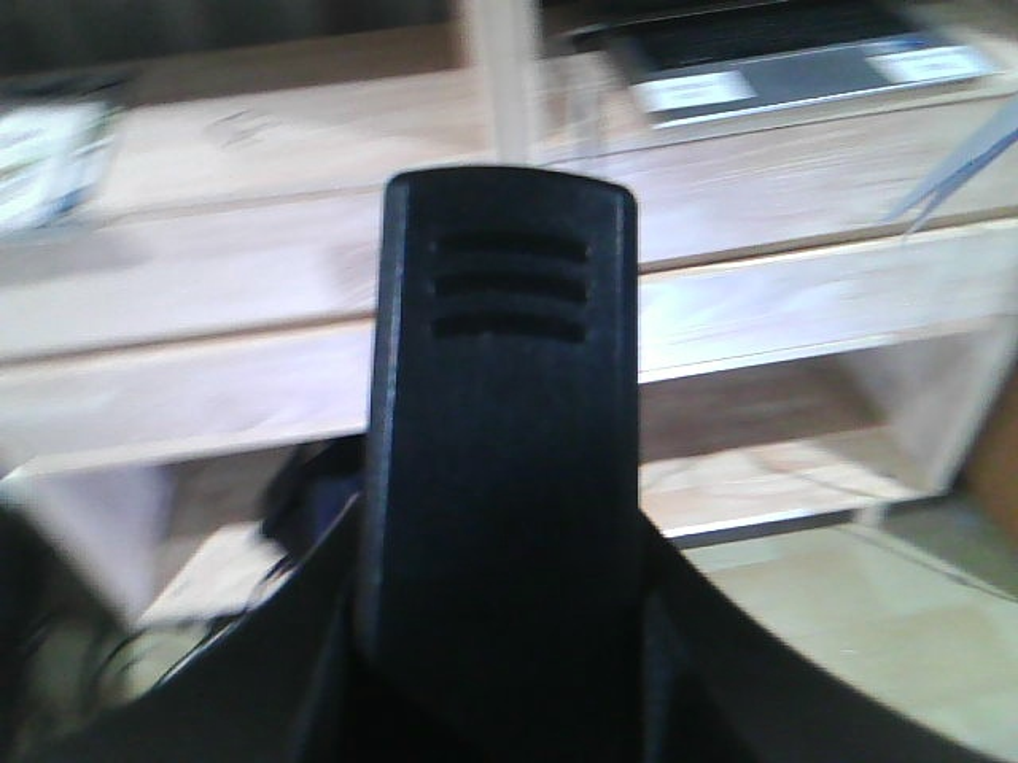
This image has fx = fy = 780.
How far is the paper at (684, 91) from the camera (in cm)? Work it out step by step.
Actual size: about 9.2 cm
Edges: (639, 98), (748, 83)
Size in the image = sqrt((748 - 639)^2 + (98 - 83)^2) = 110 px
Depth = focal length * actual size / size in the image = 780 * 9.2 / 110 = 65.2 cm
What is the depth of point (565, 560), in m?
0.089
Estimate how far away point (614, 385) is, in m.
0.092
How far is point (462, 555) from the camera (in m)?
0.088
